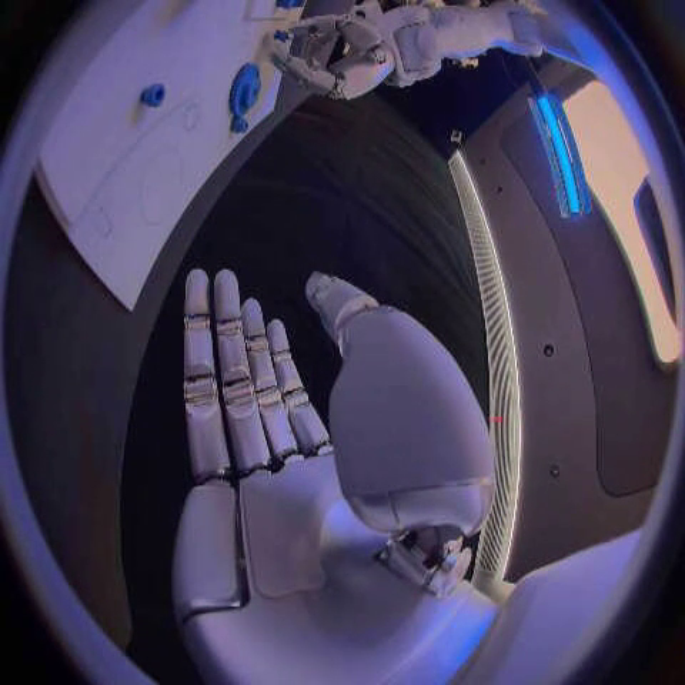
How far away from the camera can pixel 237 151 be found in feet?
0.763

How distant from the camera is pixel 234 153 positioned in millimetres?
226

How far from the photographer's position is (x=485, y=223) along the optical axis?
1.500m

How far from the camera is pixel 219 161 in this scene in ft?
0.643

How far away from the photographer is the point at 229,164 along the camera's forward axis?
0.227 metres
